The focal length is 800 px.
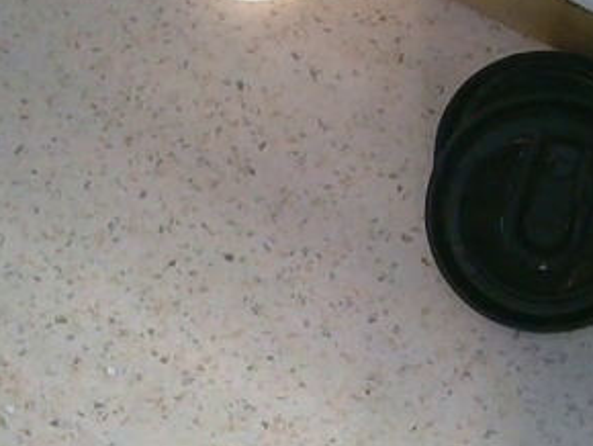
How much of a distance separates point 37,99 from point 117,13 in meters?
0.051

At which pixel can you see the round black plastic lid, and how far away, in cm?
(549, 193), 28.0 cm

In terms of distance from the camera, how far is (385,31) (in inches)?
13.44

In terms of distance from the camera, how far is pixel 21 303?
1.105 ft

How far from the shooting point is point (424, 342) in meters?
0.303

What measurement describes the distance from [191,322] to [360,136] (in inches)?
3.97

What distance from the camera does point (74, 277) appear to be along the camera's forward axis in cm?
33.6

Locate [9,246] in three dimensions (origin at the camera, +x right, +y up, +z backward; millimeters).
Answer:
(-116, -10, -344)

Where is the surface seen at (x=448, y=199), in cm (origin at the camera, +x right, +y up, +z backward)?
(5.6, 0.9, -28.7)

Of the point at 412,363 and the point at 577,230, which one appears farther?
the point at 412,363

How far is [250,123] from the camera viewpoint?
341 millimetres

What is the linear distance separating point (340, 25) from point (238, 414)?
0.167m

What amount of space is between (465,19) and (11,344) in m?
0.228

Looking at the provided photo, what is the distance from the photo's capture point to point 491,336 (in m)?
0.299

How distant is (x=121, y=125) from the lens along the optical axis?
35.1cm

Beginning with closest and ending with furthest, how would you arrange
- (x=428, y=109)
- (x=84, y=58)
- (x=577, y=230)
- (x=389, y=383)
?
1. (x=577, y=230)
2. (x=389, y=383)
3. (x=428, y=109)
4. (x=84, y=58)

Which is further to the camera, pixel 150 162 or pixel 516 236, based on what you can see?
pixel 150 162

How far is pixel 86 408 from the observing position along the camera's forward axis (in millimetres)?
320
